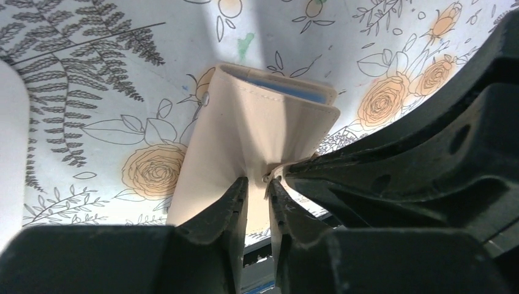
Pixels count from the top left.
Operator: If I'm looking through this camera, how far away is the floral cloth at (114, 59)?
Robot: 10.2 centimetres
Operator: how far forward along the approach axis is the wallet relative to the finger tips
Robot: 1.1 centimetres
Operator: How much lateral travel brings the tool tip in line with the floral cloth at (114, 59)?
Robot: Left by 5.5 centimetres
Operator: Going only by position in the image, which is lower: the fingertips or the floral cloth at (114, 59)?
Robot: The fingertips
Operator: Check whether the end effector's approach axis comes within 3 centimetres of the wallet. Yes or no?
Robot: No
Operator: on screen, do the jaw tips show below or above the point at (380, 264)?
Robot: Above
